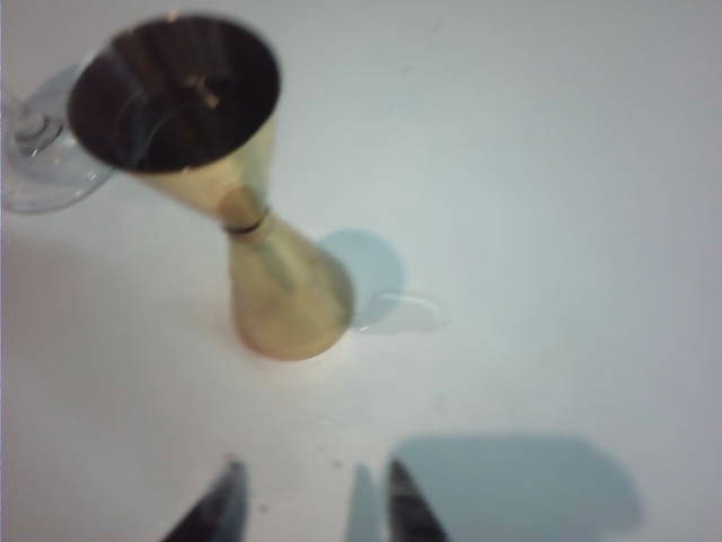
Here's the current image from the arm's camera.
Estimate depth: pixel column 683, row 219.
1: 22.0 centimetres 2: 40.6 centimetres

1

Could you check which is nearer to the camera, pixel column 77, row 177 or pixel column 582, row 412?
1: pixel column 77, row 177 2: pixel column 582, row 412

2

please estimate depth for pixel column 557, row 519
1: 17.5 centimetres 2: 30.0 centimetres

1

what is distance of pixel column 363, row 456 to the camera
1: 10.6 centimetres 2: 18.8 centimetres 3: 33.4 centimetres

2

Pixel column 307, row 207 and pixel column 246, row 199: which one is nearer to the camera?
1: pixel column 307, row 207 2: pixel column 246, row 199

2

